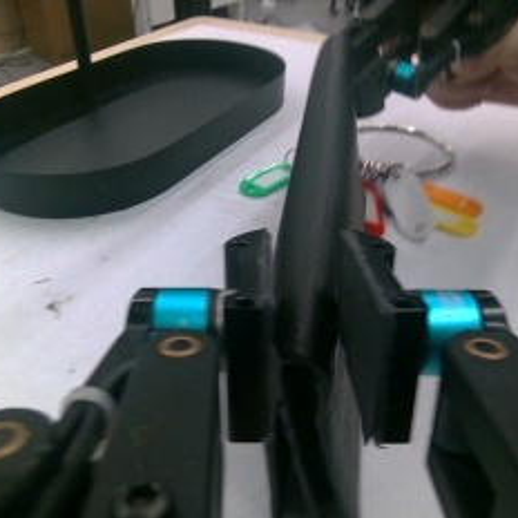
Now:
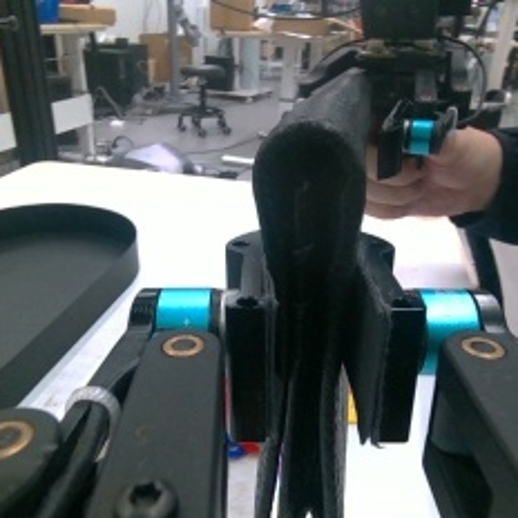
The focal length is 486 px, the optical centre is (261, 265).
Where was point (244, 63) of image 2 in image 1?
out of view
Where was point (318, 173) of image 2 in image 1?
moved
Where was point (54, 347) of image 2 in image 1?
[208, 144]
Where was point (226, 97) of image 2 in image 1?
out of view
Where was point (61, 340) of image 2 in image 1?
[214, 141]
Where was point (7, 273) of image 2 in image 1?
[171, 95]
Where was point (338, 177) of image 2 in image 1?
moved
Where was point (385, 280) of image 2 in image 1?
on the gripper
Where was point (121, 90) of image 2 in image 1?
out of view
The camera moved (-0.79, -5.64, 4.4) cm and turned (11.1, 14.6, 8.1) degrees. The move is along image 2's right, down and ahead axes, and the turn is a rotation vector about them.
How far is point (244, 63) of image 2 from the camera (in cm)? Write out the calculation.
In image 1: out of view, so can't triangulate
Depth by eye ~ 379.6 cm
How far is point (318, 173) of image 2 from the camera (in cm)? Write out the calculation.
In image 1: it moved, so can't triangulate
Depth by eye ~ 7.5 cm
